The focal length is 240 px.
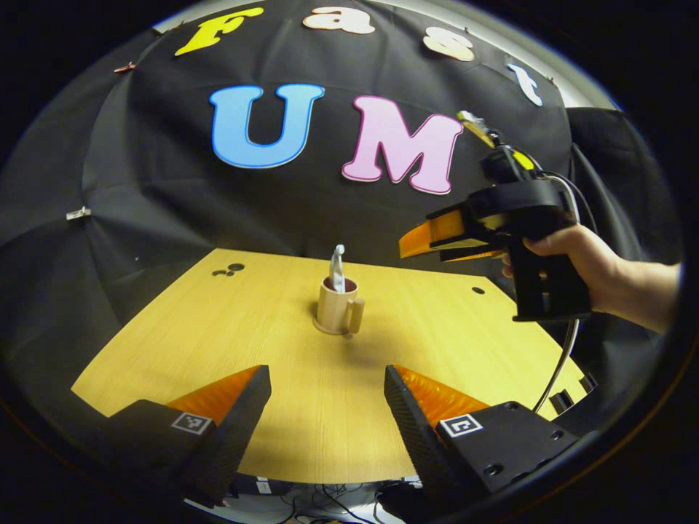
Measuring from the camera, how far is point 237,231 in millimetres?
723

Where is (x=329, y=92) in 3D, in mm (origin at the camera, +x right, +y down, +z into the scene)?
(-43, -558, 503)

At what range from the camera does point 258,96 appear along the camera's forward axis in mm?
471

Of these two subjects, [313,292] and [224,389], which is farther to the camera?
[313,292]

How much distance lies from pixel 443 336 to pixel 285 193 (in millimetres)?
627

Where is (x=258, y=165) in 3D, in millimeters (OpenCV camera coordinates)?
(-254, -318, 583)

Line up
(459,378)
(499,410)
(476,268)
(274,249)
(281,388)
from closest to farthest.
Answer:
(499,410) < (281,388) < (459,378) < (274,249) < (476,268)

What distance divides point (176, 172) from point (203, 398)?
0.760m

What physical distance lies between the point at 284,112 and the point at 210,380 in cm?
73.5

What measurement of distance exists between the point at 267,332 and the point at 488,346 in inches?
20.59

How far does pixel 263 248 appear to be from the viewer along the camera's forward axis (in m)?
0.781

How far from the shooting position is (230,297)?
512mm

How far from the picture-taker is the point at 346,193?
2.238ft

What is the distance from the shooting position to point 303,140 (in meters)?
0.567

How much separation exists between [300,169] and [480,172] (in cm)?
60.6

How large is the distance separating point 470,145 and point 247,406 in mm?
883

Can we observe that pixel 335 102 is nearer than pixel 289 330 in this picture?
No

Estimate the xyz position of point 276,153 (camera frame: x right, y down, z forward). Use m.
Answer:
(-0.200, -0.352, 0.571)

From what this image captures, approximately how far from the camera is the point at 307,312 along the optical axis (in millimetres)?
519

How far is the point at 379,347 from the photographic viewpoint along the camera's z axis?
44.1cm

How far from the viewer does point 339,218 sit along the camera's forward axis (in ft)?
2.410

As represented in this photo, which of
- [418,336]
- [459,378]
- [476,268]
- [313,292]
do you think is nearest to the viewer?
[459,378]

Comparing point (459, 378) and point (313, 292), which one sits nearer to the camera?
point (459, 378)
